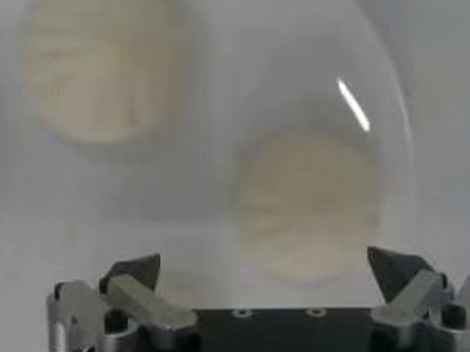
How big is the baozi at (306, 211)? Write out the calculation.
True span ≈ 8.5 cm
Endpoints: (306, 133), (306, 279)
Apparent span = 279 - 133 = 146 px
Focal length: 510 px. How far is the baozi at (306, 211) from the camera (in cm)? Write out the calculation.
Depth = focal length · true span / apparent span = 510 · 8.5 / 146 = 29.7 cm
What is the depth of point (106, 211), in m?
0.260
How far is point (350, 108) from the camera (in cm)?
29.2
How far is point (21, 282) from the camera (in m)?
0.248
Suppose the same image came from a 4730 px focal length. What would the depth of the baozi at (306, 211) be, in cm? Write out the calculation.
Depth = focal length · true span / apparent span = 4730 · 8.5 / 146 = 275.4 cm
